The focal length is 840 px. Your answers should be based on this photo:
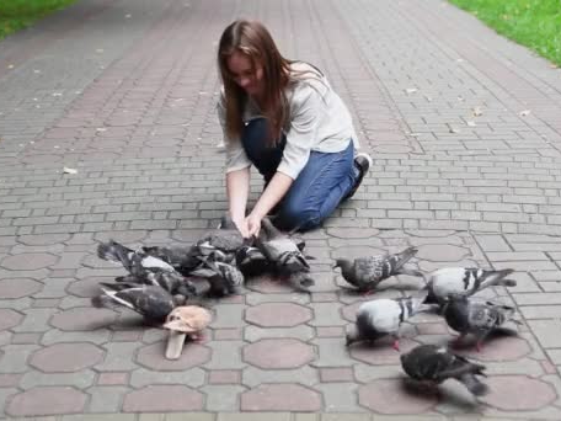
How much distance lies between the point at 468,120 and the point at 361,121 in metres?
1.06

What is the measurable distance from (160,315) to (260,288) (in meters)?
0.73

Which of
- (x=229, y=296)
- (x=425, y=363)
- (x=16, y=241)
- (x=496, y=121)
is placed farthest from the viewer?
(x=496, y=121)

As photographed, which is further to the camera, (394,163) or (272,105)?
(394,163)

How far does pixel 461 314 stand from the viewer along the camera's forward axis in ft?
13.0

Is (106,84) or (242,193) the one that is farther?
(106,84)

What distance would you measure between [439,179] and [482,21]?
951cm

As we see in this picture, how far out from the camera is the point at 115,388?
372 cm

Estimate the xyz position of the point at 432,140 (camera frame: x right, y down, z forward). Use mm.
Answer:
(1388, -635, 7742)

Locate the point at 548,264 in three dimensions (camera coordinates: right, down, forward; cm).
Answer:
(156, 31, 496)

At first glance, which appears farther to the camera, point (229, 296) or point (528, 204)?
point (528, 204)

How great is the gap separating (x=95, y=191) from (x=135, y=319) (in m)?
2.31

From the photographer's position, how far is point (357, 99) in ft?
31.2

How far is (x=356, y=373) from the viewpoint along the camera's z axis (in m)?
3.81

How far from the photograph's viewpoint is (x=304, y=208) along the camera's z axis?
547 cm

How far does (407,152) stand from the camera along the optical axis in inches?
291

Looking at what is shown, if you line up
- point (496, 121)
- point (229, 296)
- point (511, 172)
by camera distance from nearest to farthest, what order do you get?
point (229, 296) < point (511, 172) < point (496, 121)

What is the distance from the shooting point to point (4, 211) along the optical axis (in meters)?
6.12

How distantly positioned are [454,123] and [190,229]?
364cm

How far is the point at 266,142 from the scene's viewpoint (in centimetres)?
552

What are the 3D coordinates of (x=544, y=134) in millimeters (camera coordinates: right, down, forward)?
(2432, -698, 7832)

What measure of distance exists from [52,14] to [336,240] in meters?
14.0

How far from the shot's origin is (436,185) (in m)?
6.46
